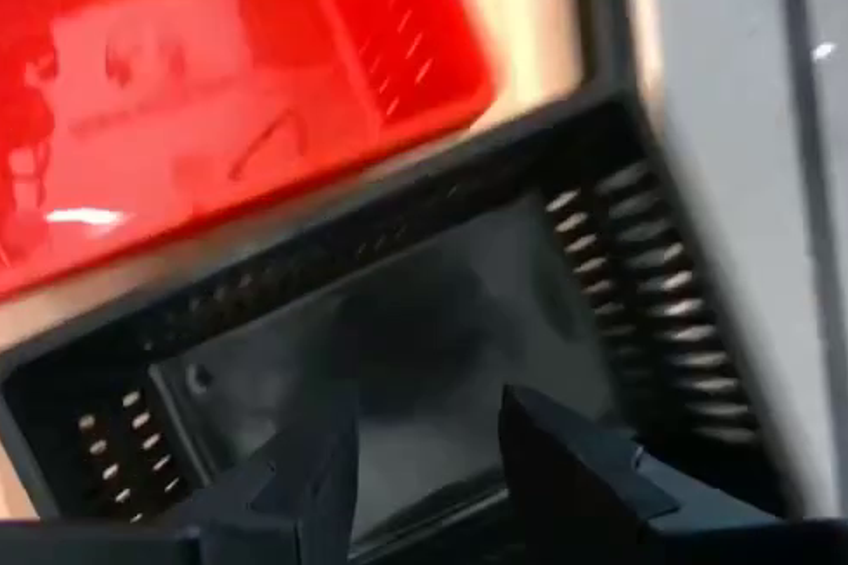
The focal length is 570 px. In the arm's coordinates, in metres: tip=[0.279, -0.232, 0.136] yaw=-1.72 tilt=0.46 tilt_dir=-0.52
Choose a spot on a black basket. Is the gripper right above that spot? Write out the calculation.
Black basket: pixel (500, 269)
Where the gripper would land: (356, 372)
Error right in the picture ≈ 0.061 m
Error up in the picture ≈ 0.044 m
Picture right, in the arm's axes = (cos(yaw), sin(yaw)) = (cos(-1.72), sin(-1.72)) = (-0.149, -0.989)
Picture up, in the arm's axes = (-sin(yaw), cos(yaw)) = (0.989, -0.149)
Move = error right × picture right + error up × picture up = 0.061 × (-0.149, -0.989) + 0.044 × (0.989, -0.149) = (0.034, -0.067) m
Goal = tip + move = (0.279, -0.232) + (0.034, -0.067) = (0.313, -0.299) m
Distance to move = √(0.034² + (-0.067)²) = 0.075 m
Lined up (within 0.02 m)? 0.075 ≥ 0.02, so no
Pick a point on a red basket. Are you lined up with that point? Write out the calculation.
Red basket: pixel (68, 122)
Where the gripper would land: (356, 372)
Error right in the picture ≈ -0.113 m
Error up in the picture ≈ 0.096 m
Picture right, in the arm's axes = (cos(yaw), sin(yaw)) = (cos(-1.72), sin(-1.72)) = (-0.149, -0.989)
Picture up, in the arm's axes = (-sin(yaw), cos(yaw)) = (0.989, -0.149)
Move = error right × picture right + error up × picture up = -0.113 × (-0.149, -0.989) + 0.096 × (0.989, -0.149) = (0.112, 0.097) m
Goal = tip + move = (0.279, -0.232) + (0.112, 0.097) = (0.391, -0.135) m
Distance to move = √(0.112² + 0.097²) = 0.148 m
Lined up (within 0.02 m)? 0.148 ≥ 0.02, so no
